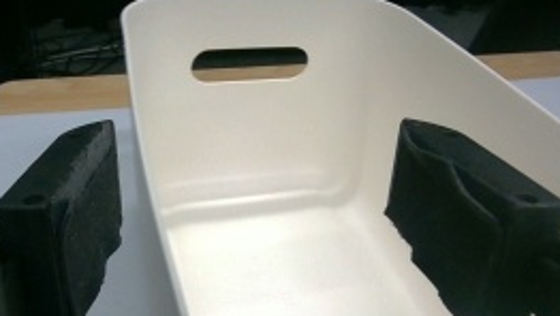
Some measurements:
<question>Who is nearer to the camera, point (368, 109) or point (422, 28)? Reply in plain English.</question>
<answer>Of point (368, 109) and point (422, 28), the shallower in depth is point (422, 28).</answer>
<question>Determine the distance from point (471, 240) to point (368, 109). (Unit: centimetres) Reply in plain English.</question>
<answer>Going straight from point (471, 240) to point (368, 109) covers 26.8 centimetres.</answer>
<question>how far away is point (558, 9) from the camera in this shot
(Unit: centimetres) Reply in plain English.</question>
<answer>The depth at point (558, 9) is 134.7 centimetres.</answer>
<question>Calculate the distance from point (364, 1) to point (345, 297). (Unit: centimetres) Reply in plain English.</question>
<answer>The distance from point (364, 1) to point (345, 297) is 19.4 centimetres.</answer>
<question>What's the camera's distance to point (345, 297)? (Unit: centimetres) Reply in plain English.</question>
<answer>The distance from the camera to point (345, 297) is 30.1 centimetres.</answer>
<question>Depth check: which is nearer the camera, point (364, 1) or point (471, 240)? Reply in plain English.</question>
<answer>Comparing point (364, 1) and point (471, 240), the smaller distance from the camera belongs to point (471, 240).</answer>
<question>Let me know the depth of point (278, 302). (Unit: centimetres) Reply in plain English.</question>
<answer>The camera is separated from point (278, 302) by 28.9 centimetres.</answer>
